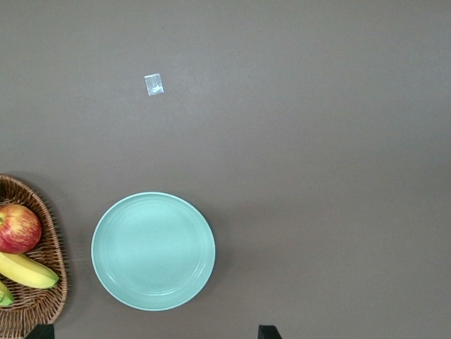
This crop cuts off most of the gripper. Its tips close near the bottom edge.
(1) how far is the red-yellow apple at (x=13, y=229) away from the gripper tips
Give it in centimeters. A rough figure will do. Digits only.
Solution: 41
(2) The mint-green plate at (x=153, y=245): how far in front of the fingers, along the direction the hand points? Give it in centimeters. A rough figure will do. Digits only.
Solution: 40
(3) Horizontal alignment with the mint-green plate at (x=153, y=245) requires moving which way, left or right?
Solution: left
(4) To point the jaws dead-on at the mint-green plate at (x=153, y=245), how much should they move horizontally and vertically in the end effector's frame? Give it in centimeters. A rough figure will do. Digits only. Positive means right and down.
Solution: (-3, 4)
